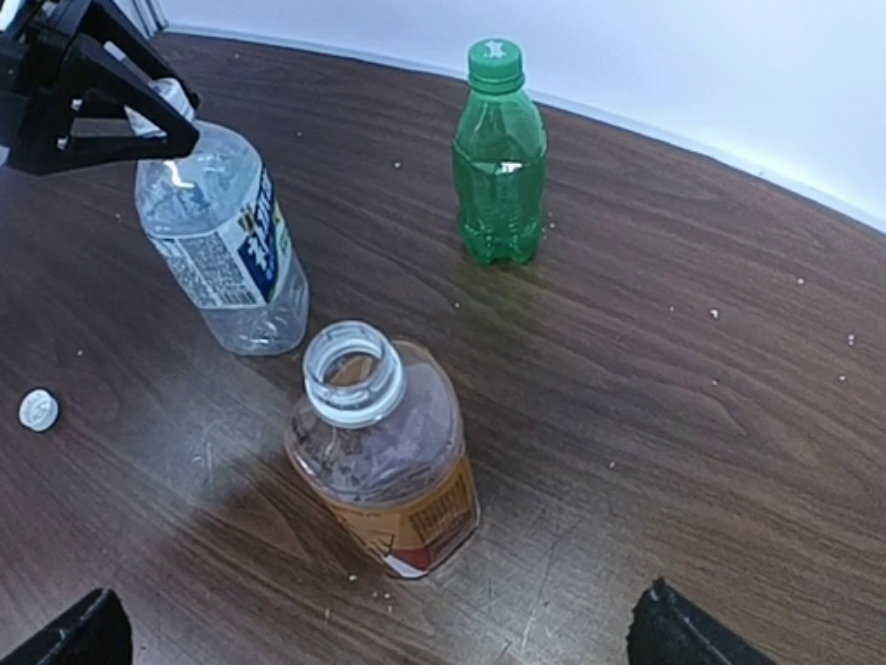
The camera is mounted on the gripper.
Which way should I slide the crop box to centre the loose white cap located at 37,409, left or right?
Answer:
left
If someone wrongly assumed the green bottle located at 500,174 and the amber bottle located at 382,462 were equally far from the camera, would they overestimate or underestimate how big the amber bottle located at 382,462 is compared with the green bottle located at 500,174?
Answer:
overestimate
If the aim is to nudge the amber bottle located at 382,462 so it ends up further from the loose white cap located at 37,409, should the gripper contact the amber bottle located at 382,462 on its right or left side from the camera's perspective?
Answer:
left
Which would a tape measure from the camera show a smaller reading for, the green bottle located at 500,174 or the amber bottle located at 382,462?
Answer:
the amber bottle
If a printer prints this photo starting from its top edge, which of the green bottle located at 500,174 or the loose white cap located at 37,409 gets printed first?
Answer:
the green bottle
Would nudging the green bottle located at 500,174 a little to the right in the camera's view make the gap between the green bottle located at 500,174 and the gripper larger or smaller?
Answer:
larger
